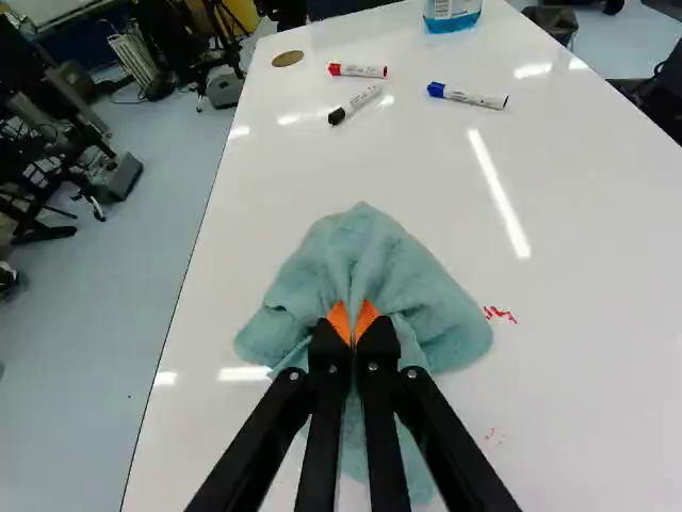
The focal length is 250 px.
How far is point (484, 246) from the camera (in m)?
0.25
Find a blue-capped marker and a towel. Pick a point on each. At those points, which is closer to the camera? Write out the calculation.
Blue-capped marker: pixel (437, 90), depth: about 38.8 cm
Towel: pixel (441, 315), depth: about 18.4 cm
Depths: 18.4 < 38.8
Closer: towel
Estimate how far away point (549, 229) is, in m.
0.24
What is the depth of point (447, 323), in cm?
18.5
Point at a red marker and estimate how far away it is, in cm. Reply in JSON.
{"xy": [348, 69], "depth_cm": 47.2}
